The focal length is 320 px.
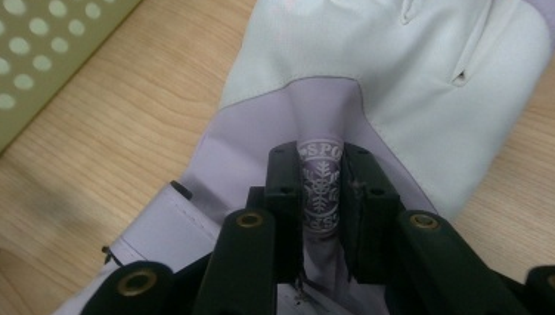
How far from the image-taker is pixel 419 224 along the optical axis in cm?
6.9

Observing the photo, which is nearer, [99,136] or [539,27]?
[539,27]

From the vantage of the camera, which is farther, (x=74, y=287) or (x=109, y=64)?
(x=109, y=64)

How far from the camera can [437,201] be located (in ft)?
0.35

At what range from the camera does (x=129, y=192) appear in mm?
181

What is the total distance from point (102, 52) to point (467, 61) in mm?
220

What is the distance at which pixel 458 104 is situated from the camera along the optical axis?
0.312 ft

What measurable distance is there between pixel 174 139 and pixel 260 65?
104 millimetres

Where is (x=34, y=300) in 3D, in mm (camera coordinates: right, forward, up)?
(-124, 167, -74)

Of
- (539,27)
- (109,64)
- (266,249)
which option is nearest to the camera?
(266,249)

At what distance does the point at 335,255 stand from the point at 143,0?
0.751ft

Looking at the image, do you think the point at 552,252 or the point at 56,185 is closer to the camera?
the point at 552,252

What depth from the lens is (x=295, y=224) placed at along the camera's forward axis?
7.5 centimetres

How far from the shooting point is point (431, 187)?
10.8cm

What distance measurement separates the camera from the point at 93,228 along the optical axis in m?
0.18

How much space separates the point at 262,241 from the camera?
64 millimetres

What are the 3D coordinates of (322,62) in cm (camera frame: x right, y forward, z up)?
(1.3, 9.4, 2.8)

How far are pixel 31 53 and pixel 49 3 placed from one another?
0.03m

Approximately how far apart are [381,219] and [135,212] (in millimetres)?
145

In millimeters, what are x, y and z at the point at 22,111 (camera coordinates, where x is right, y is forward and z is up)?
(-154, 197, 28)

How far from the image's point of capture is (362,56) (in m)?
0.09

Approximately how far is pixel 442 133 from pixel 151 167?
0.495 ft

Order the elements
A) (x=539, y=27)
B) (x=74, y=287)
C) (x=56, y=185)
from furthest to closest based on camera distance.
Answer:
1. (x=56, y=185)
2. (x=74, y=287)
3. (x=539, y=27)
